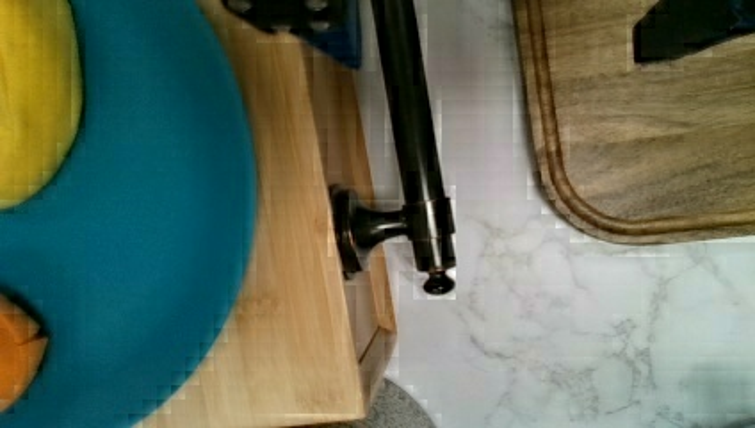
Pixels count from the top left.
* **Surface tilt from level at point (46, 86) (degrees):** 80
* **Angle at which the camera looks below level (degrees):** 80
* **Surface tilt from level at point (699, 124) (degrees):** 1
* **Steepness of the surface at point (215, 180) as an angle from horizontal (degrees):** 27
